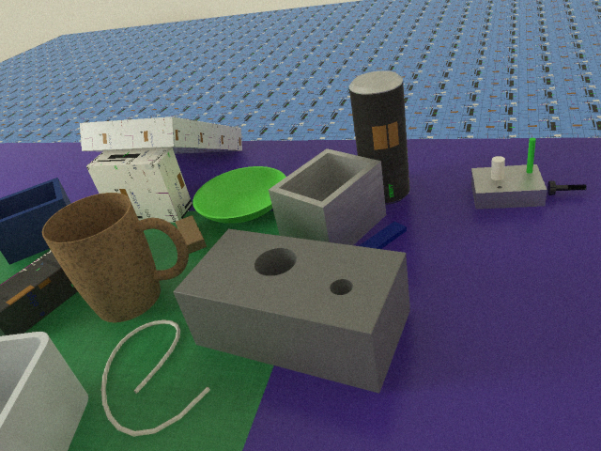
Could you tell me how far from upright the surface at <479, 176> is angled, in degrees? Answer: About 90 degrees
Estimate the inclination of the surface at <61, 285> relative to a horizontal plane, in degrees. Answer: About 90 degrees
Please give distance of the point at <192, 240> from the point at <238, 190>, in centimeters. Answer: About 11.0 cm
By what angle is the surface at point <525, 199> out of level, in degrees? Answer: About 90 degrees
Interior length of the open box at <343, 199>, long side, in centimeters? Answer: About 7.7 cm
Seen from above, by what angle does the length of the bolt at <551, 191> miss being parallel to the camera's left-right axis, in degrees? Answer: About 14 degrees
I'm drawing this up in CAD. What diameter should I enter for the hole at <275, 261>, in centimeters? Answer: About 3.5 cm
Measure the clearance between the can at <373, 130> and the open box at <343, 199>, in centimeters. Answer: About 0.9 cm
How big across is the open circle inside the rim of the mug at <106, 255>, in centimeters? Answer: About 7.5 cm
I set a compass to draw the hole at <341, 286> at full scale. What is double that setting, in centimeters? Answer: About 1.7 cm
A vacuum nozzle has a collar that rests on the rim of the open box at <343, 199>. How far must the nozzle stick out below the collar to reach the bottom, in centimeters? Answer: About 5.8 cm
